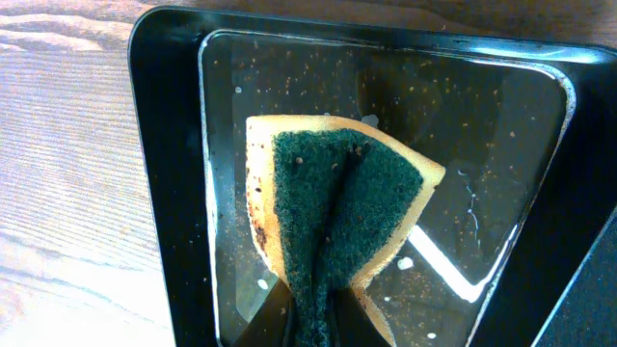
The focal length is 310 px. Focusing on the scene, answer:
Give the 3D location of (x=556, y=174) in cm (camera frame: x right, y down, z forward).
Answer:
(10.1, 0.0, 12.7)

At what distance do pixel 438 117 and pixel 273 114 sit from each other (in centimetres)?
8.1

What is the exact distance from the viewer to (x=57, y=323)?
1.254 feet

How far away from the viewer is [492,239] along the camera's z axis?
152 millimetres

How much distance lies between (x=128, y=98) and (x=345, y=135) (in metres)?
0.180

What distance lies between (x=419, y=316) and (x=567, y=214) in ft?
0.330

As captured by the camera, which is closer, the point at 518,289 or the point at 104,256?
the point at 518,289

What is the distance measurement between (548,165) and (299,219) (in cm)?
11.8

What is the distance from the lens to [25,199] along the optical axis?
0.294 metres

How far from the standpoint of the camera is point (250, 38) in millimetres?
154

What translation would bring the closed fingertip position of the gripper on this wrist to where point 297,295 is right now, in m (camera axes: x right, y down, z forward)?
(-0.002, -0.005, -0.023)

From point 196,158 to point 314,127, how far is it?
125 millimetres

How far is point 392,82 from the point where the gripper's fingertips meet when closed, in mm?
95

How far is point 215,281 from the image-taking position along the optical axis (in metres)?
0.233

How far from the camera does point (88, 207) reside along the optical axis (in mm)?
264

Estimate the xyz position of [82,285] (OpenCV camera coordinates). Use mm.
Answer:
(-237, 116, 322)

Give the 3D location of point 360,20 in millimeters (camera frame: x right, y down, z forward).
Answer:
(22, -67, 137)

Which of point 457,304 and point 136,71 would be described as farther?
point 457,304

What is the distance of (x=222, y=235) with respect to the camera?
214mm

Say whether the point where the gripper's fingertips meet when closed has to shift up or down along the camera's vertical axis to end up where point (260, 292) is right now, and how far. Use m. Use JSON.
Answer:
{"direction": "down", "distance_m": 0.051}

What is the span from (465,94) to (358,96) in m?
0.046

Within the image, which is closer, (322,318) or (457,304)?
(322,318)

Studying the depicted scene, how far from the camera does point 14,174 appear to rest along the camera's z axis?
0.934 ft

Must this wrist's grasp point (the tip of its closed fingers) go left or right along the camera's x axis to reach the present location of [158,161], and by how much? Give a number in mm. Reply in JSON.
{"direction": "left", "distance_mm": 76}

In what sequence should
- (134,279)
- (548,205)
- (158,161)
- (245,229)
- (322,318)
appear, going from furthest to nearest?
(134,279) > (245,229) > (158,161) > (548,205) > (322,318)

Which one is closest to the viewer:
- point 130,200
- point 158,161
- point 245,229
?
point 158,161

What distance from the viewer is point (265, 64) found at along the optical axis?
0.157 meters
